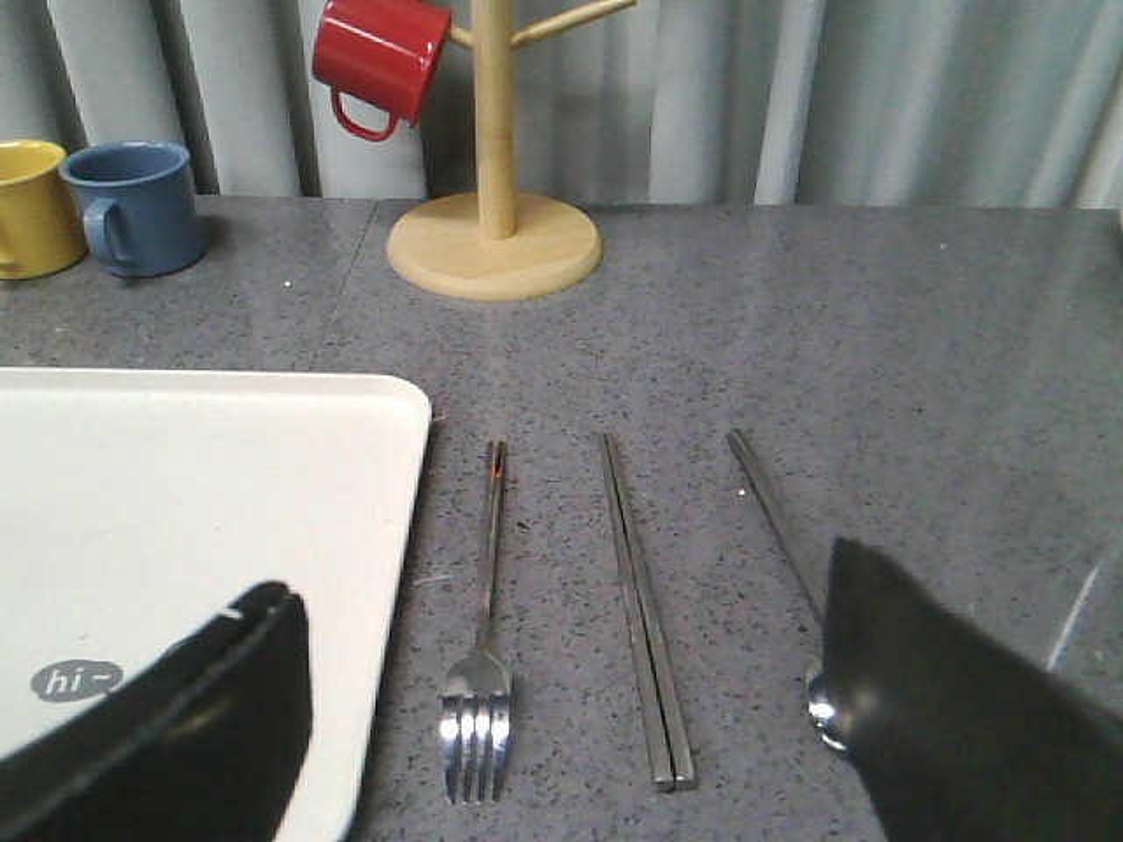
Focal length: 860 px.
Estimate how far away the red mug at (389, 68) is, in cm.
48.9
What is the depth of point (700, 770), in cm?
29.7
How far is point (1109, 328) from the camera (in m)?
0.537
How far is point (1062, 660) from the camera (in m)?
0.336
